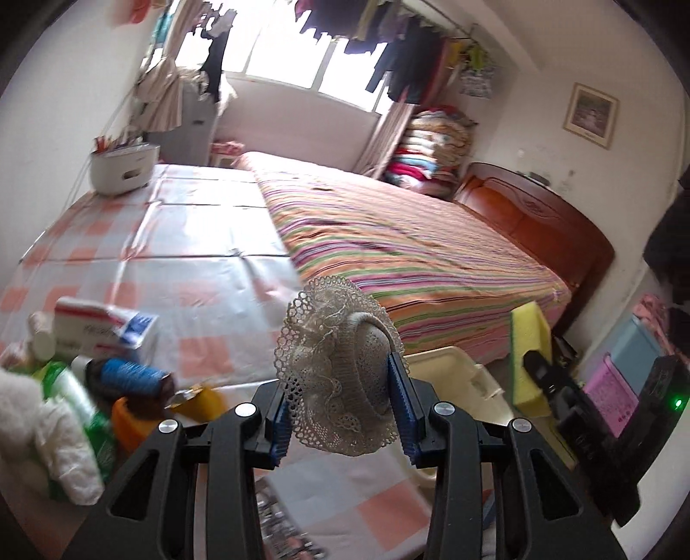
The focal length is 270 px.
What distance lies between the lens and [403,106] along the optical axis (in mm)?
2390

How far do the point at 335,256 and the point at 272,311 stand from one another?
227 millimetres

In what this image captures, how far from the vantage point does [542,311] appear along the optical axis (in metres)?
1.104

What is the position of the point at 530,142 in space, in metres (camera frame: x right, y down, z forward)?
(1.745, -1.411, 1.734)

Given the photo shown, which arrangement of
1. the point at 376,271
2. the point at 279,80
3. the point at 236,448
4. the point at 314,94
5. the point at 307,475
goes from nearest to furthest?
the point at 236,448
the point at 307,475
the point at 376,271
the point at 279,80
the point at 314,94

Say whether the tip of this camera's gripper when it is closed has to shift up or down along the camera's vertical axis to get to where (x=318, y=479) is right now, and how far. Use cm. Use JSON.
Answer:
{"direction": "down", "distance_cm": 12.9}

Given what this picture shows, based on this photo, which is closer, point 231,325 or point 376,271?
point 231,325

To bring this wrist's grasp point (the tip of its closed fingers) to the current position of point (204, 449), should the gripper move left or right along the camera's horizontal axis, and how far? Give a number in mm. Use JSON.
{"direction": "left", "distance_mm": 41}

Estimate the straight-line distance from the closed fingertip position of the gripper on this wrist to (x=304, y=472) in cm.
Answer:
14.2

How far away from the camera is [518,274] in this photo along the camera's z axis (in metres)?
1.088

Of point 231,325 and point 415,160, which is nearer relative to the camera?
point 231,325

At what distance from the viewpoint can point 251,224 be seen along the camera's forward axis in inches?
21.83

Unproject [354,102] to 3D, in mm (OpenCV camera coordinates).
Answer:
(107, -2163, 2444)

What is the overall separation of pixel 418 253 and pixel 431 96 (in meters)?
3.023

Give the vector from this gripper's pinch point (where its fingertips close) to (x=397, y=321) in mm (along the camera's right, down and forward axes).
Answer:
(95, 17, 339)

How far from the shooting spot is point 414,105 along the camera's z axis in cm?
234.4

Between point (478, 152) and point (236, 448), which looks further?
point (478, 152)

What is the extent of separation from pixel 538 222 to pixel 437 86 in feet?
7.056

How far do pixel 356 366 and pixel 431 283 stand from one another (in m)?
0.527

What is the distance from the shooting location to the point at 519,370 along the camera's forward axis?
0.565ft

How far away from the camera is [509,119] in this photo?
6.088 ft

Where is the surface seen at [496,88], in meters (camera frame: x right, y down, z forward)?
(1.646, -2.222, 1.870)

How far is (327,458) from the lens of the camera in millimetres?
211

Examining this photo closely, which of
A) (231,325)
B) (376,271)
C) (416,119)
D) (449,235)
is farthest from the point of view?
(416,119)

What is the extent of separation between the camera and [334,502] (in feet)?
0.573

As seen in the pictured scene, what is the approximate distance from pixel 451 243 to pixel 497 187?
170.7cm

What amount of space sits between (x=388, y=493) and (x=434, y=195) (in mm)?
2774
